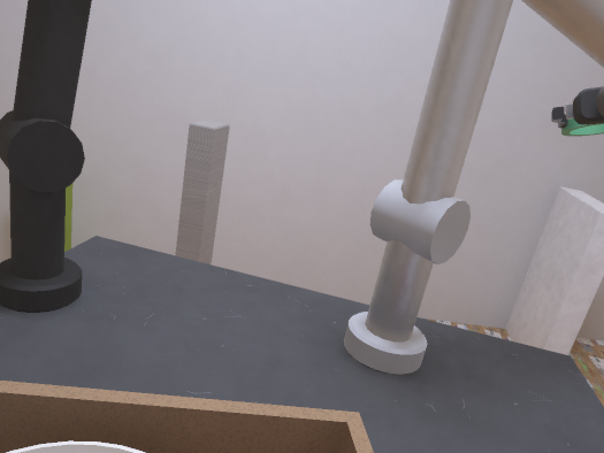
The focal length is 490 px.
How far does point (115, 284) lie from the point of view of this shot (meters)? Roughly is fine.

0.7

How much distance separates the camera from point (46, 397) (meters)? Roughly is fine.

0.3

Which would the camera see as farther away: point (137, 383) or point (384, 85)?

point (384, 85)

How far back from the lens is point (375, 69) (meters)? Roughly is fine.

2.4

